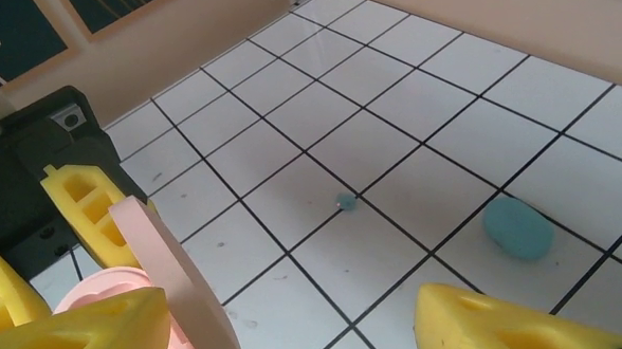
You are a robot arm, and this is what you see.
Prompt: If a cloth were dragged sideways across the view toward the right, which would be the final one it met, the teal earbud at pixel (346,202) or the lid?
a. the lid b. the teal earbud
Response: b

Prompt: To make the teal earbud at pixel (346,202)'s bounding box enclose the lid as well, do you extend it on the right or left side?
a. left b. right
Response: a

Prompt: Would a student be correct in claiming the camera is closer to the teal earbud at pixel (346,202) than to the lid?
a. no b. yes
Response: a

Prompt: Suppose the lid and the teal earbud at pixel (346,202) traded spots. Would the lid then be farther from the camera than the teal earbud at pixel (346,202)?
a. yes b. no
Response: a

